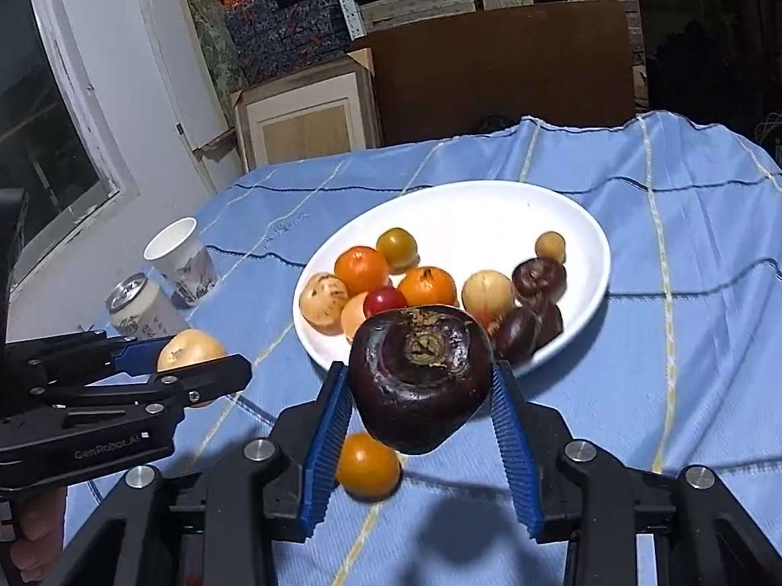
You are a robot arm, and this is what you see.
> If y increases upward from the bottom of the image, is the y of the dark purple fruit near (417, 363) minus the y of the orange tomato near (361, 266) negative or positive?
negative
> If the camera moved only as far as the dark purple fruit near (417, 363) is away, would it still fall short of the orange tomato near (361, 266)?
yes
